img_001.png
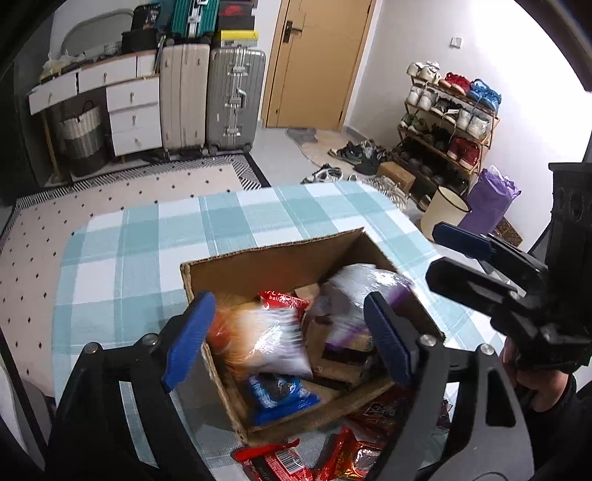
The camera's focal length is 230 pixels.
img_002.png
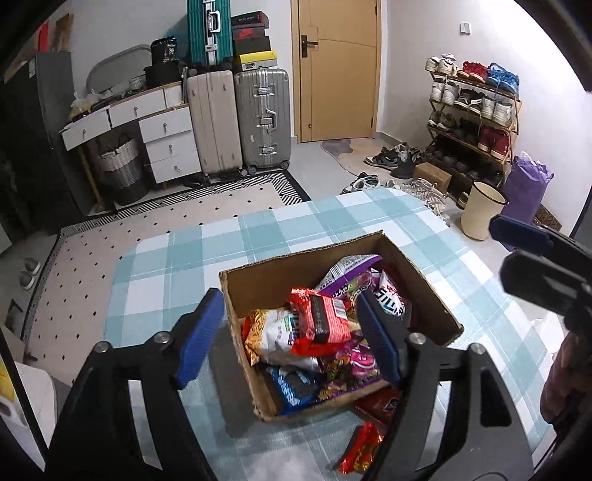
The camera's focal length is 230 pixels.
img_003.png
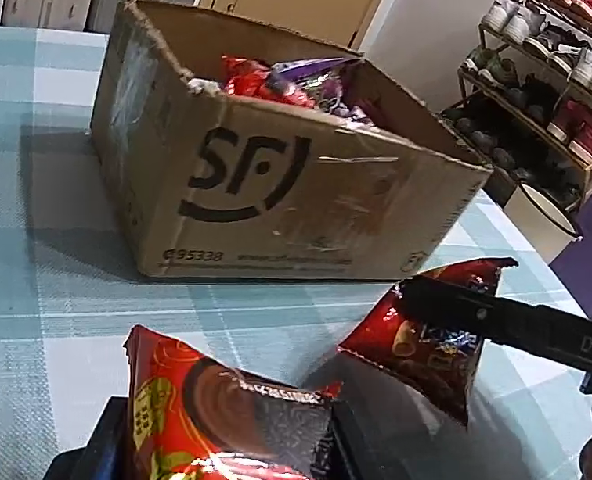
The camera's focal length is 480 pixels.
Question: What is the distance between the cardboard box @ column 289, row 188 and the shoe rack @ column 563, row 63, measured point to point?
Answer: Looks like 1736 mm.

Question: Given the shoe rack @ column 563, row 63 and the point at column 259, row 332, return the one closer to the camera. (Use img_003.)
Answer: Pretty sure it's the point at column 259, row 332.

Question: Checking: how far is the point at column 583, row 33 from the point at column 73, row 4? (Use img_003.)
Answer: My estimate is 1927 mm.

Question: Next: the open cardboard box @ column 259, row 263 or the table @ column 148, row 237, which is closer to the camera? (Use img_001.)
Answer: The open cardboard box is in front.

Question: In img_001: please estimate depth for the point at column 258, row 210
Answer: Close to 441 mm.

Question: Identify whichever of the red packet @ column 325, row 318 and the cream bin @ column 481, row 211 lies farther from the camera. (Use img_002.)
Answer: The cream bin is farther.

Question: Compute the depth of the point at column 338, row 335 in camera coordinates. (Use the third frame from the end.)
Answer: Somewhere near 215 mm.

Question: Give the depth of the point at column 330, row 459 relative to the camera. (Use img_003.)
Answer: Approximately 95 mm.

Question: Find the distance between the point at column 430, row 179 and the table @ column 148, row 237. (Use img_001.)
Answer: Somewhere around 1785 mm.

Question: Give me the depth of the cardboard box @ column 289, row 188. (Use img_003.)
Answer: It's 229 mm away.

